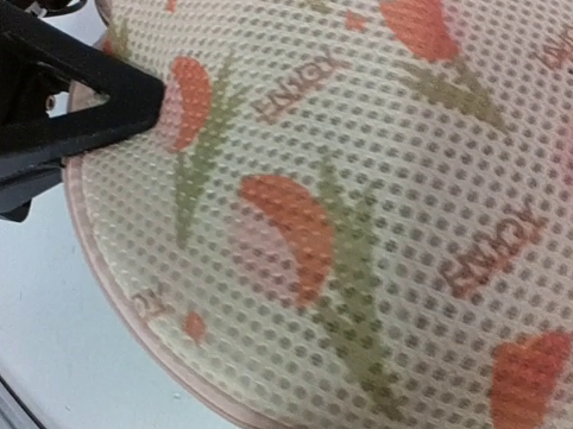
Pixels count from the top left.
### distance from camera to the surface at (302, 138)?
8 centimeters

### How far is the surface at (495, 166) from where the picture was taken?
7 centimeters

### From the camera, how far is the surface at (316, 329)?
7 centimeters

